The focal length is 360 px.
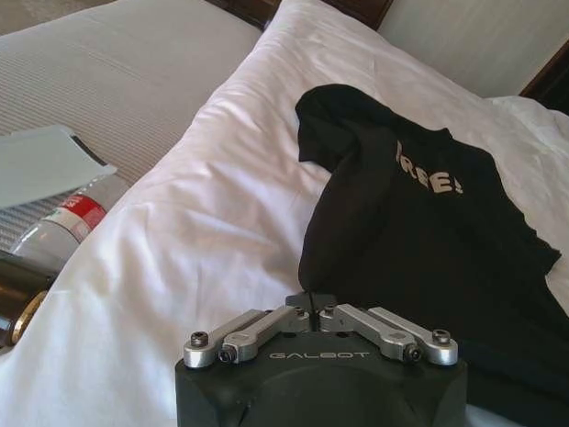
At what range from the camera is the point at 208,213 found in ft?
1.25

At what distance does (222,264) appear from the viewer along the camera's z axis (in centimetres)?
34.1

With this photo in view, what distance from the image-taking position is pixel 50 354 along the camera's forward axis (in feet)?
0.80

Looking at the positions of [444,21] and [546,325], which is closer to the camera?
[546,325]

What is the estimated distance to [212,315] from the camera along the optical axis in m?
0.30

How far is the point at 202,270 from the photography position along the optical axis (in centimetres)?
32.9

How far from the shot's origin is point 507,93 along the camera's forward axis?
338.7cm

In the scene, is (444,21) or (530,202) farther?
(444,21)

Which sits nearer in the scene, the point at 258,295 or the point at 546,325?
the point at 258,295

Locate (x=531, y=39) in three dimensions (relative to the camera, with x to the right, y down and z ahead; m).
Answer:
(2.164, -1.518, 3.135)

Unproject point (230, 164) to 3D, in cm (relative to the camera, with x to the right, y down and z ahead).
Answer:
(-6.7, -6.1, 45.4)

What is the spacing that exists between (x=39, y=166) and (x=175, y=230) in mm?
350

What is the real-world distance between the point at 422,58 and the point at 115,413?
3.73 meters

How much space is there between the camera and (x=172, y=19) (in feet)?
3.91

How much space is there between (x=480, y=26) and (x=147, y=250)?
12.282 ft

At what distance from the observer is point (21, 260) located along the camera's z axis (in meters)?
0.32

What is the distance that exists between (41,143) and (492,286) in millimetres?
730
